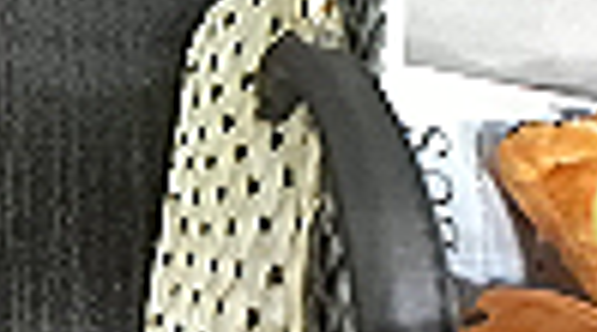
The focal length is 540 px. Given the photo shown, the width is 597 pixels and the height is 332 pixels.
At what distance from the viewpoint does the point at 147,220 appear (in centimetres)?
28.2

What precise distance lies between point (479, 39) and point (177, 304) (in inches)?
7.51

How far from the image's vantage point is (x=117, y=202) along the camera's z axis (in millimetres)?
276

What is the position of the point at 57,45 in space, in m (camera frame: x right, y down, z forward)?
(-0.127, -0.063, 0.269)

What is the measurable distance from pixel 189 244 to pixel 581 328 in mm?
153

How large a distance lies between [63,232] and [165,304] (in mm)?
63

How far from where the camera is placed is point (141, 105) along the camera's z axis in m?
0.288

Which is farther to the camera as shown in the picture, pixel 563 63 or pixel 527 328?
pixel 563 63

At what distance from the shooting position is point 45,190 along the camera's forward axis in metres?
0.258

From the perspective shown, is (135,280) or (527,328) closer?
(527,328)

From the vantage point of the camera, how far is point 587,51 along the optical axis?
11.01 inches

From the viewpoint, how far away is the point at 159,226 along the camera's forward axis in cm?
28.5

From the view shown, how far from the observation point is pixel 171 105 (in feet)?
0.972

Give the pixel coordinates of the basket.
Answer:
[238, 220]

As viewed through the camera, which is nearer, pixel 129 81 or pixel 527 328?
pixel 527 328

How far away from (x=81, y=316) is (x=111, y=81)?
0.122 metres

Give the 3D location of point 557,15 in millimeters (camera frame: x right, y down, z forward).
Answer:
(113, -67, 248)

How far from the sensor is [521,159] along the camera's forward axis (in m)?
0.262
